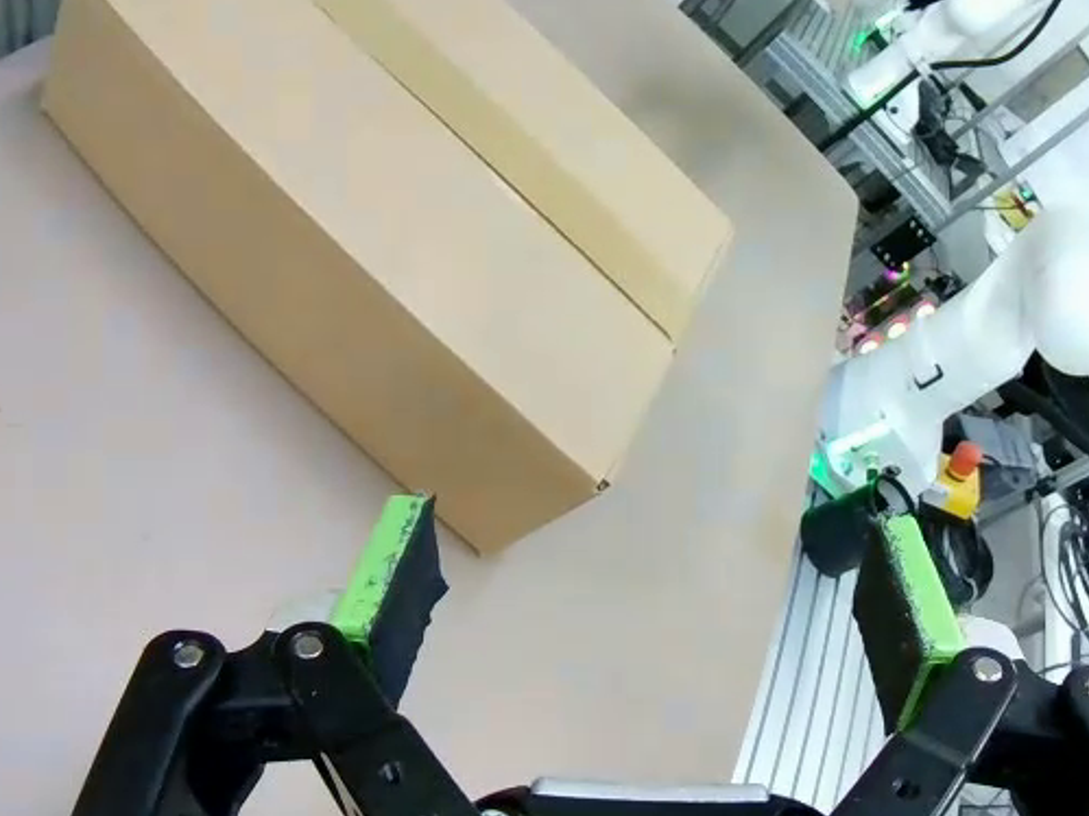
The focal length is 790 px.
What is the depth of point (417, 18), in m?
0.416
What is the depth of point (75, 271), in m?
0.330
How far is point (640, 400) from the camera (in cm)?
36.5
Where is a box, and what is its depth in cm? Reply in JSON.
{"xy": [413, 291], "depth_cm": 31.9}
